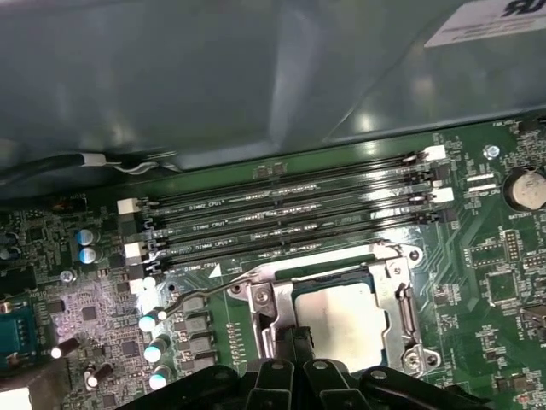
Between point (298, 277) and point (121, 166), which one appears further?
point (298, 277)

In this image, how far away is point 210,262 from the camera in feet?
0.569

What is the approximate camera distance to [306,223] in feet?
0.572

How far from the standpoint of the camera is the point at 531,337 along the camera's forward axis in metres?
0.180

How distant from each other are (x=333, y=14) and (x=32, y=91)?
64 millimetres

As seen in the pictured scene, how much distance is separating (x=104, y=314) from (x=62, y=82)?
0.135 metres

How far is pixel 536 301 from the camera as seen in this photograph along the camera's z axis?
0.181 metres

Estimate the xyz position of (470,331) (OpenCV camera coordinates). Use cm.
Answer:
(10.6, 6.5, 17.9)

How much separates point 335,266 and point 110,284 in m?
0.116

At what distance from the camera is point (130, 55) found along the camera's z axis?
65 mm

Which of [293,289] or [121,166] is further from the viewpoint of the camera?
[293,289]

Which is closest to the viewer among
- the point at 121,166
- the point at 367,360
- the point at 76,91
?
the point at 76,91

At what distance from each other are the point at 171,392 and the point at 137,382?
98mm

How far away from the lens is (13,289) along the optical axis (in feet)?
0.549

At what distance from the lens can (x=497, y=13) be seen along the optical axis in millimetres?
66

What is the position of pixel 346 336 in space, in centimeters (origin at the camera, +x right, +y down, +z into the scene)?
(3.7, 6.3, 16.8)

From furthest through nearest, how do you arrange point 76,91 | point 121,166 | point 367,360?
point 367,360
point 121,166
point 76,91

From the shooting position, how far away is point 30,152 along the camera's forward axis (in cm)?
11.0

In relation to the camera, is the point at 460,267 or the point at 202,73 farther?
the point at 460,267

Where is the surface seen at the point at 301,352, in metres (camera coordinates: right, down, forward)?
(0.011, 0.054, 0.127)

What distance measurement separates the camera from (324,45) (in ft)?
0.232

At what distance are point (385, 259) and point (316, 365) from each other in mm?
81

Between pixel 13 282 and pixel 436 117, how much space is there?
22.3 cm
